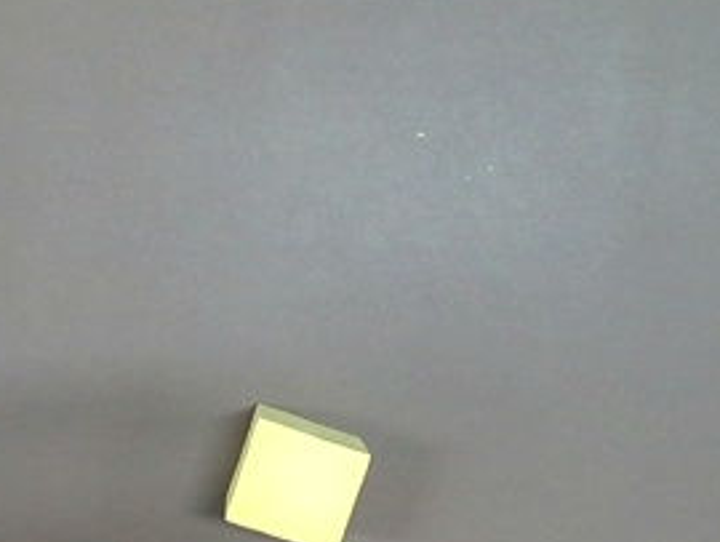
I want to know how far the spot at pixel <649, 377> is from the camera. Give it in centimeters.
62 centimeters from the camera.
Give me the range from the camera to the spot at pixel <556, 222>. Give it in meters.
About 0.61 meters from the camera.
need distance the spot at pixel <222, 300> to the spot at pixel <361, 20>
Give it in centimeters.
About 17 centimeters, straight-line.
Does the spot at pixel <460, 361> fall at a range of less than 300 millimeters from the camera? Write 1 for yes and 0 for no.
0
